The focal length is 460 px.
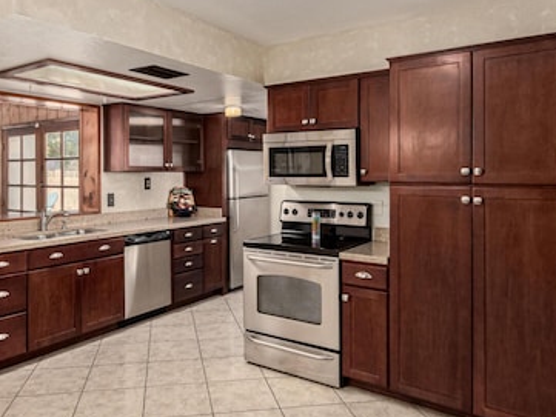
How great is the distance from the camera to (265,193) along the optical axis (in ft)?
19.0

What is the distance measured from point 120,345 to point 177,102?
2304mm

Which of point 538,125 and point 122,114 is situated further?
point 122,114

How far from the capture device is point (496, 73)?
8.29 ft

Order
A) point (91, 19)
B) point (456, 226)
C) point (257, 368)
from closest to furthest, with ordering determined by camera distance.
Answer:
point (91, 19)
point (456, 226)
point (257, 368)

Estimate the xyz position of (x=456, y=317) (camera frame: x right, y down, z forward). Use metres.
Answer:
(0.97, 0.59, 2.76)

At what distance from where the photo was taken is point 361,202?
3.59 m

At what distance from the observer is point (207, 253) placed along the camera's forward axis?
503 cm

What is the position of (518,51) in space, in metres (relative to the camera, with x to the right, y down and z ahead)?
(1.23, -0.82, 2.46)

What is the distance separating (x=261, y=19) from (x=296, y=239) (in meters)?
1.62

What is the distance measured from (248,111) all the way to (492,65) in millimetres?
3013

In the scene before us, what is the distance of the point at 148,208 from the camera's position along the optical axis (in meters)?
5.10

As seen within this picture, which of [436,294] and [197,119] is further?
[197,119]

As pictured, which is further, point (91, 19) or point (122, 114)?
point (122, 114)

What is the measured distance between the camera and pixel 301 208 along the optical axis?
378cm

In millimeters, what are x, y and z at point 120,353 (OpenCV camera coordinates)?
(-1233, 1113, 3632)

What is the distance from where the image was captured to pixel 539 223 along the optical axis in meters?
2.49

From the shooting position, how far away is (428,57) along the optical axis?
107 inches

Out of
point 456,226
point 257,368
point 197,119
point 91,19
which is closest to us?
point 91,19

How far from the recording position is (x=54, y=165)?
15.2ft

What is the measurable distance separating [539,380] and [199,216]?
12.2ft

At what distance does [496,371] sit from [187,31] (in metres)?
2.67

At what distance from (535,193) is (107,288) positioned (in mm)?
3198
